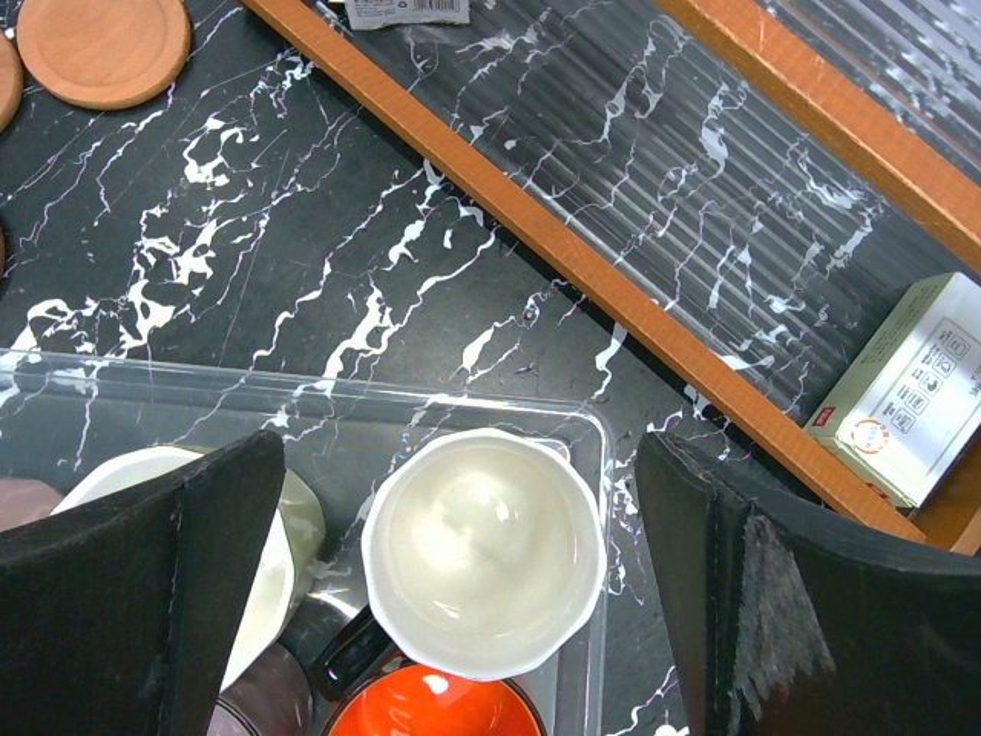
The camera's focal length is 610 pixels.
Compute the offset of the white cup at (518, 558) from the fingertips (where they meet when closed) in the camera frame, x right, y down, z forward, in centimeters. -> (1.9, 5.4, 8.3)
